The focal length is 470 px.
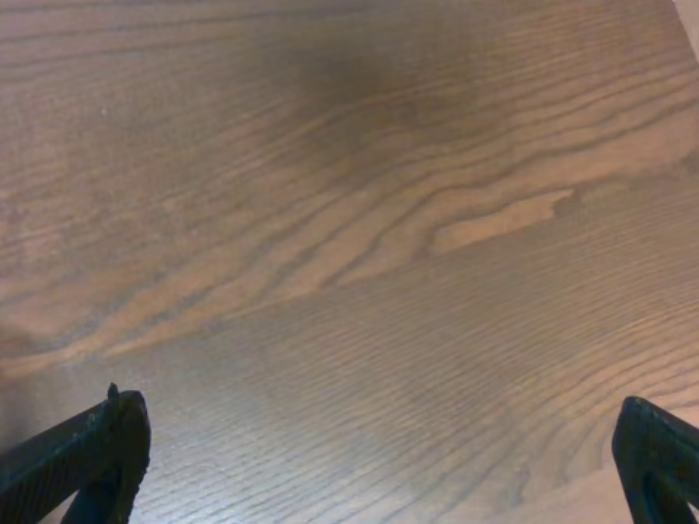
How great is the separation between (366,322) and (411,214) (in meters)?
0.082

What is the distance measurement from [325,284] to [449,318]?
89 millimetres

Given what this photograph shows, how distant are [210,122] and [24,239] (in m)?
0.137

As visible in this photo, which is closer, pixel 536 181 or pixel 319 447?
pixel 319 447

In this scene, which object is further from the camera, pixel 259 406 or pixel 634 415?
pixel 259 406

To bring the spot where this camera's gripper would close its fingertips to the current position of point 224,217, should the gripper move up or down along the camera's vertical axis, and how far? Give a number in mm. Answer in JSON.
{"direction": "up", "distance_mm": 64}

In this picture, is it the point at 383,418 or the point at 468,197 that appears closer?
the point at 383,418

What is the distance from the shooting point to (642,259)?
0.347 meters

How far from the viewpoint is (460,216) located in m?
0.337

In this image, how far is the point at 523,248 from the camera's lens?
339 millimetres

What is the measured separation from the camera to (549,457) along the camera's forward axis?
320mm

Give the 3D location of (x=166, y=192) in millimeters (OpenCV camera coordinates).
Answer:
(-120, -46, 320)

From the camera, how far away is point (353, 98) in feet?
1.118

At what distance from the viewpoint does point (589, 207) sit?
0.348 metres

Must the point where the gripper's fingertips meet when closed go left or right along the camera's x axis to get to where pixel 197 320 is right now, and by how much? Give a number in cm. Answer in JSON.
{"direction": "left", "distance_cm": 10.3}

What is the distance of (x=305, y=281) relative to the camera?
12.61 inches

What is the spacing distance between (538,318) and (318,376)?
16.1cm

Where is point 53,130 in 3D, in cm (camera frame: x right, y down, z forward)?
(-19.2, -8.6, 31.8)

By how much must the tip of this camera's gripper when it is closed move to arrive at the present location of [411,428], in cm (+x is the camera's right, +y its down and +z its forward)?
(3.6, 7.7, 21.9)

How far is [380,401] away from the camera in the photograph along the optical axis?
31.5 centimetres

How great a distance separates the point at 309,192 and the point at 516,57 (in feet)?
0.642

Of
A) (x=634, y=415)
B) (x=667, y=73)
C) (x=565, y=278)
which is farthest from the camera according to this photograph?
(x=667, y=73)

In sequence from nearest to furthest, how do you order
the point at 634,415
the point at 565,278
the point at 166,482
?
the point at 634,415
the point at 166,482
the point at 565,278

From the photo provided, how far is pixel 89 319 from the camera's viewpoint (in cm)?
30.5

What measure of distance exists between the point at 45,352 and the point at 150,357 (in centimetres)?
6.1

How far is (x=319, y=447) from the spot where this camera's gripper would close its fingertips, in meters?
0.230

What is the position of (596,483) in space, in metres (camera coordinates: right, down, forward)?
(0.174, 0.157, 0.321)
